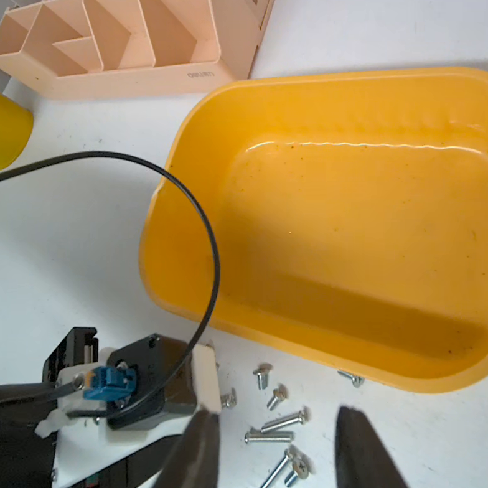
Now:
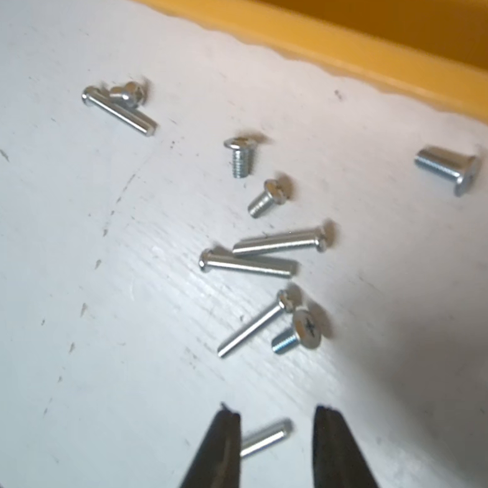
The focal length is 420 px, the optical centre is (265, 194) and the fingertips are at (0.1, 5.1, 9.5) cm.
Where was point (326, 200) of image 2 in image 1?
[303, 395]
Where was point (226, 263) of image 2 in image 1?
[257, 438]
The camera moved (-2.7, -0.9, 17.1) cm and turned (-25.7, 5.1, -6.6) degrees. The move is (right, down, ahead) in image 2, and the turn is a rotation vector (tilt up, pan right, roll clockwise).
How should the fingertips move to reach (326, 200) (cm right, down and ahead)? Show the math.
Match in image 1: (303, 395)
Lens distortion: small, but non-square pixels can throw off triangulation
Depth by eye ≈ 13.3 cm
Right of the camera = (x - centre x) · depth / focal length = (326 - 265) · 13.3 / 420 = 1.9 cm
Down from the camera = (y - centre y) · depth / focal length = (200 - 194) · 13.3 / 420 = 0.2 cm
Offset = (right, down, depth) - fingertips = (1.9, 0.2, 13.3) - (0.1, 5.1, 9.5) = (1.8, -4.9, 3.8) cm
Is that point where the fingertips would close? no
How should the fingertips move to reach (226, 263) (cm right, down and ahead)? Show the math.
Match in image 1: (257, 438)
Lens distortion: small, but non-square pixels can throw off triangulation
Depth by eye ≈ 14.2 cm
Right of the camera = (x - centre x) · depth / focal length = (226 - 265) · 14.2 / 420 = -1.3 cm
Down from the camera = (y - centre y) · depth / focal length = (263 - 194) · 14.2 / 420 = 2.3 cm
Offset = (right, down, depth) - fingertips = (-1.3, 2.3, 14.2) - (0.1, 5.1, 9.5) = (-1.4, -2.8, 4.7) cm
Is that point where the fingertips would close? no
